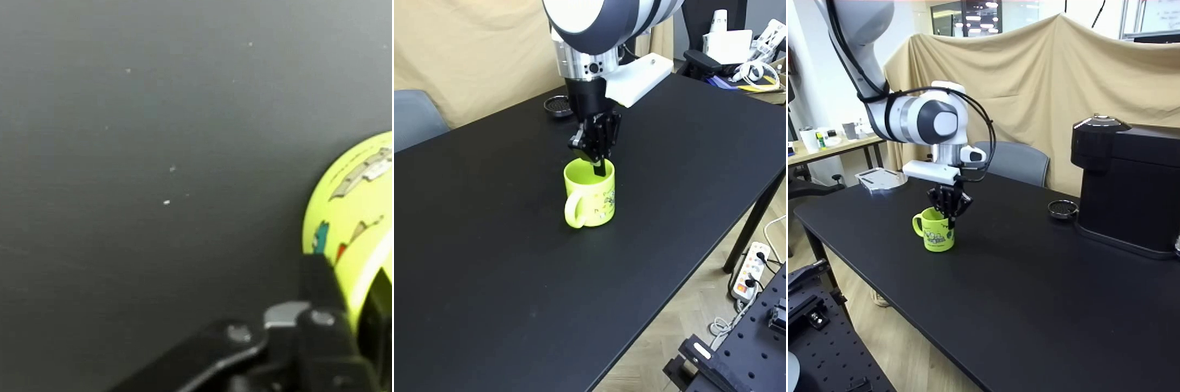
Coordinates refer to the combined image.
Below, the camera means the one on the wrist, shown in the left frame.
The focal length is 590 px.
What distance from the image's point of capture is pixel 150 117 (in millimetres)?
226

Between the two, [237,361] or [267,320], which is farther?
[267,320]

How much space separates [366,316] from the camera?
14.3cm

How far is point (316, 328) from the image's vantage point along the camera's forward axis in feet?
0.399

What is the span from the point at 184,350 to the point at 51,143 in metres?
0.137

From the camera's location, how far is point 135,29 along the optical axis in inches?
8.71

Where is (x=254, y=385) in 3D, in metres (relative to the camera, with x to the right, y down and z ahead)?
(0.012, 0.038, 0.116)

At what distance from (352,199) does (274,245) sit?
0.068 m

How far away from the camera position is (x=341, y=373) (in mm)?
97

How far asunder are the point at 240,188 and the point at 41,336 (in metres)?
0.101

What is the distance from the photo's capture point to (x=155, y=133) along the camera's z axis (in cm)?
22.7

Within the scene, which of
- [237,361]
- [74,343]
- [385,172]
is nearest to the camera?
[237,361]

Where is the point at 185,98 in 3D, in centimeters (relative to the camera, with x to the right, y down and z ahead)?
(-0.4, -3.6, 22.5)

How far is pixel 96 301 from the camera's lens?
0.784ft

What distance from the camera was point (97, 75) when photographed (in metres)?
0.224

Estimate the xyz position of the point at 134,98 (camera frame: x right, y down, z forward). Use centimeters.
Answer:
(-2.2, -3.6, 22.5)

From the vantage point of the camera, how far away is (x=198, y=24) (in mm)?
220

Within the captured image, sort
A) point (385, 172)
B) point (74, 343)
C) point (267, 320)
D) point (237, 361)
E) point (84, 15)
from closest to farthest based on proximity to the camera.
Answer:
point (237, 361), point (267, 320), point (385, 172), point (84, 15), point (74, 343)

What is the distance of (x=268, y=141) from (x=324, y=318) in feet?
0.369

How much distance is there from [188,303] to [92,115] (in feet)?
0.269

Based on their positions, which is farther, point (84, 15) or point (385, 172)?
point (84, 15)

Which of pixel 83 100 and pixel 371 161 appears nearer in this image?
pixel 371 161

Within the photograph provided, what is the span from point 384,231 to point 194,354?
0.055 m
